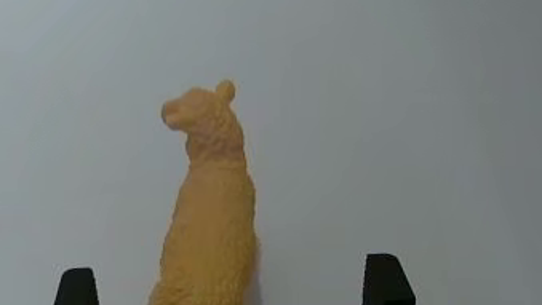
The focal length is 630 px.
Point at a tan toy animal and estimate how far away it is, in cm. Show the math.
Location: (210, 227)
Opposite edges: (163, 243), (257, 249)
Span in pixels = sqrt((257 - 163)^2 + (249 - 243)^2) = 94 px
True span: about 2.7 cm
Distance = focal length * true span / span in pixels = 630 * 2.7 / 94 = 18.1 cm
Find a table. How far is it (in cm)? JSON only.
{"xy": [506, 83], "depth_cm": 31.2}
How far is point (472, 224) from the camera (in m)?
0.253
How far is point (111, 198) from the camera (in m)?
0.247
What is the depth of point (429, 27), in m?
0.337
